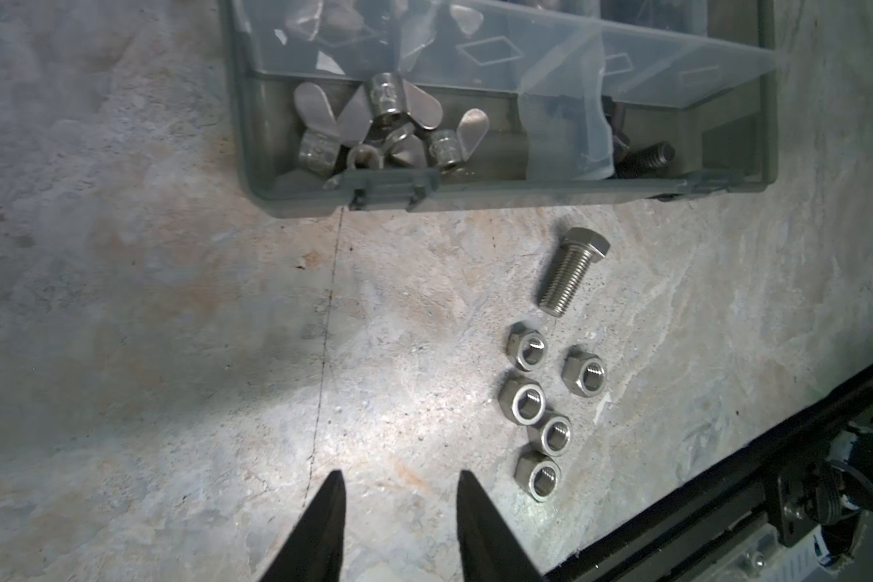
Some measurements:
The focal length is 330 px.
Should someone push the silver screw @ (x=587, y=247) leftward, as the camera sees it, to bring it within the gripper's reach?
yes
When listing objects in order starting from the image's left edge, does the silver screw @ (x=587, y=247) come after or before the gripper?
after
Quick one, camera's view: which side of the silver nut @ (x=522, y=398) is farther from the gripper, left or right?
right
